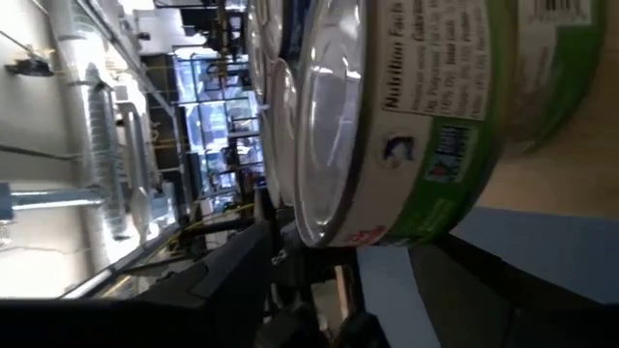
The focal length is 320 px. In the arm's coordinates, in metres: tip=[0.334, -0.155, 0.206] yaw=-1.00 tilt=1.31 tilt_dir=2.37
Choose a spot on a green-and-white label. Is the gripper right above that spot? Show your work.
Green-and-white label: pixel (436, 145)
Where the gripper would land: (506, 197)
Gap right in the picture ≈ 0.023 m, after correcting for the viewing angle (in raw pixels, the point is left of the landing spot)
Gap up in the picture ≈ 0.043 m
Picture right, in the arm's axes = (cos(yaw), sin(yaw)) = (cos(-1.00), sin(-1.00)) = (0.540, -0.841)
Picture up, in the arm's axes = (-sin(yaw), cos(yaw)) = (0.841, 0.540)
Move = gap right × picture right + gap up × picture up = 0.023 × (0.540, -0.841) + 0.043 × (0.841, 0.540) = (0.049, 0.004) m
Target = tip + move = (0.334, -0.155) + (0.049, 0.004) = (0.383, -0.151) m
Length of the move = √(0.049² + 0.004²) = 0.049 m
Lined up (within 0.02 m)? 0.049 ≥ 0.02, so no
